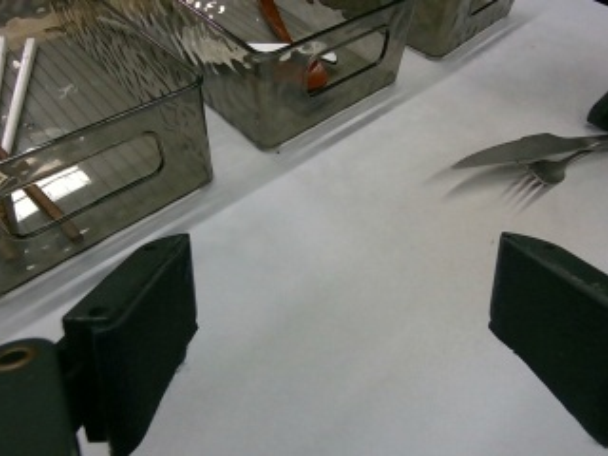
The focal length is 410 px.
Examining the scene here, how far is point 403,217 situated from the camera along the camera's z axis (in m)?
0.269

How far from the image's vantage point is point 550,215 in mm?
277

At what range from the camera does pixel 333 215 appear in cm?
26.7

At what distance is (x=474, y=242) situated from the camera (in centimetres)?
26.0

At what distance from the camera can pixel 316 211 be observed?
26.9cm

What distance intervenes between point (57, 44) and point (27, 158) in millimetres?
246

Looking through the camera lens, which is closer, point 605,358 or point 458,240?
point 605,358

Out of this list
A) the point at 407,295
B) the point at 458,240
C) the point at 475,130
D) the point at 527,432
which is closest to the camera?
the point at 527,432

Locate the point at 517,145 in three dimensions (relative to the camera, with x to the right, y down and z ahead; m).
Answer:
(0.166, -0.064, 0.315)

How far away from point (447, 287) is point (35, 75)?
355mm

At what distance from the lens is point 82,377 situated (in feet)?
0.212

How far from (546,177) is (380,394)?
0.207 metres

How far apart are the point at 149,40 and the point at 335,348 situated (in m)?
0.209

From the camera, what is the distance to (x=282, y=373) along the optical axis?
20.5cm

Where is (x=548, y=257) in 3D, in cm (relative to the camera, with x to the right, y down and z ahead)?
(4.7, 0.6, 7.9)

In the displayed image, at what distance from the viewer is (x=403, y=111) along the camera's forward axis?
1.104ft

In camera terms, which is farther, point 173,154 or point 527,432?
point 173,154
